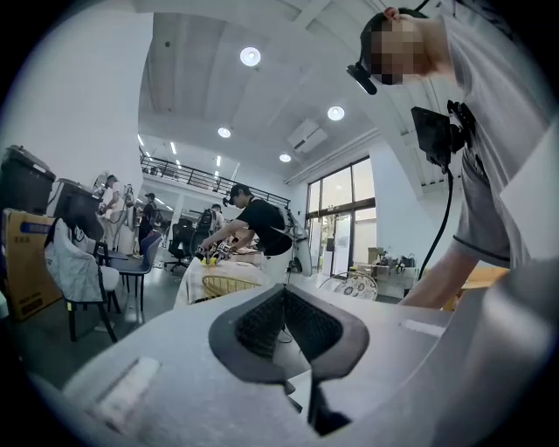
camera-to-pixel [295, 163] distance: 680 cm
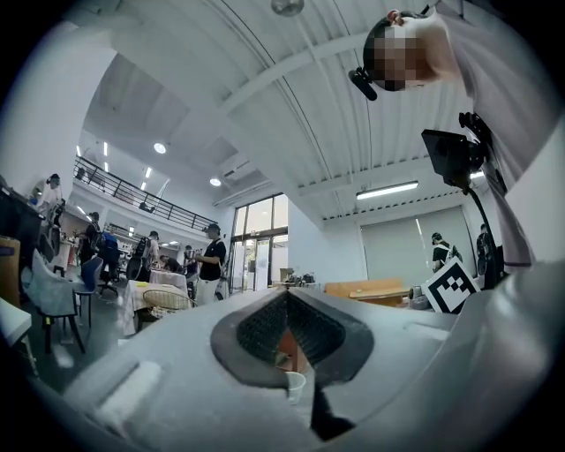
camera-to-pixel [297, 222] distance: 478 cm
